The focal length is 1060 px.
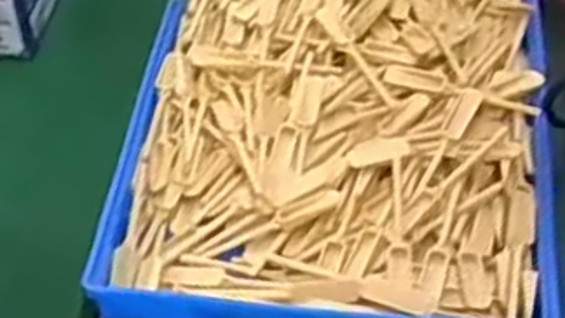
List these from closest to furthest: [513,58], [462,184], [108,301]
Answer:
[108,301] → [462,184] → [513,58]

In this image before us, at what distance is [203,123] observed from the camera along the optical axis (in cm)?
62.2

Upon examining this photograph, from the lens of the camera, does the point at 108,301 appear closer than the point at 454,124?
Yes

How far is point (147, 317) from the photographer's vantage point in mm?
529

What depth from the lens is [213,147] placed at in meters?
0.611

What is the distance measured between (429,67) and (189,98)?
14.3 centimetres

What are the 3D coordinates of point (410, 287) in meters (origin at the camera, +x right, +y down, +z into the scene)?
(0.065, 0.065, 0.540)

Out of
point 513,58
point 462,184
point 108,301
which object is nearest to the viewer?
point 108,301

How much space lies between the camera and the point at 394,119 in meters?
0.604

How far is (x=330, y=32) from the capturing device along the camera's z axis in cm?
64.3

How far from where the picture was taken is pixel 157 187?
23.16 inches

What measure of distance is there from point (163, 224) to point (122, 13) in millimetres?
302

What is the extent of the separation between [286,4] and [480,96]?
0.143m

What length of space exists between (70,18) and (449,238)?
377 mm

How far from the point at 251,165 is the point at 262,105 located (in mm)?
46

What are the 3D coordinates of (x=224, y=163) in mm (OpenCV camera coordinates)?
(-33, 2, 603)

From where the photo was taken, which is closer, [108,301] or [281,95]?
[108,301]

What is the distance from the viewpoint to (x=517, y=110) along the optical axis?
1.989 feet

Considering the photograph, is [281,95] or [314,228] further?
[281,95]

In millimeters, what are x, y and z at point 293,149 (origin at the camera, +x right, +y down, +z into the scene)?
(6, -5, 602)

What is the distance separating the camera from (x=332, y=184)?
58.1 cm

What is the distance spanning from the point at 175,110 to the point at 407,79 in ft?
0.447

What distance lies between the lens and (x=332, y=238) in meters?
0.567
